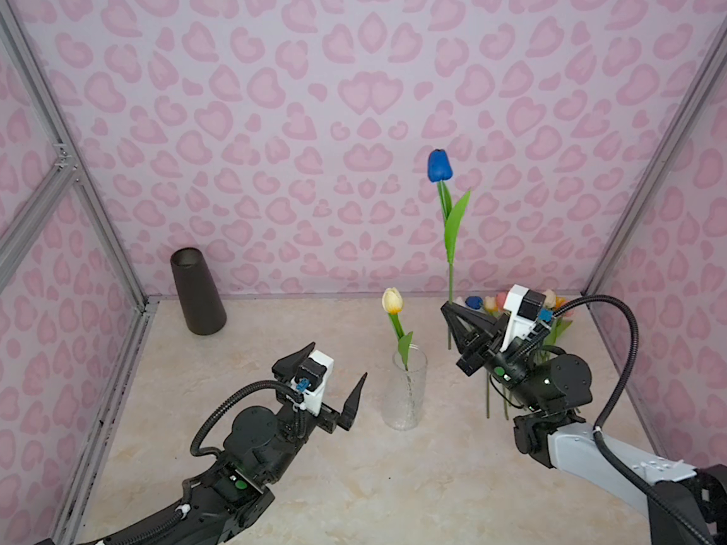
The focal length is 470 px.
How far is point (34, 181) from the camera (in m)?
0.858
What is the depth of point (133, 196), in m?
1.030
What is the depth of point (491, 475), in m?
0.926
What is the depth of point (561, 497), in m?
0.901
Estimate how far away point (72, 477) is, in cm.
96.9
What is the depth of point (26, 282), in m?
0.845
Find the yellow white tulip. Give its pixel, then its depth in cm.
(392, 301), 79.8 cm
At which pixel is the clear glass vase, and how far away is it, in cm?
(404, 395), 89.7 cm
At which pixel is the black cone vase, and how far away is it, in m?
(204, 313), 1.116 m
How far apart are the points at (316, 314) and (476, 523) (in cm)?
59.9
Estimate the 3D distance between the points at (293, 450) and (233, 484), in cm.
9.0
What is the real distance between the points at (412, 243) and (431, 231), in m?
0.053
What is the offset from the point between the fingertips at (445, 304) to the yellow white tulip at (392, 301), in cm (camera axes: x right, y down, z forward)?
-7.4, -1.1, 6.7
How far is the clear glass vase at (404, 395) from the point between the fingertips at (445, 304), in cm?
23.4
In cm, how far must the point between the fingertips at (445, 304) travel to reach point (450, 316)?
2.1
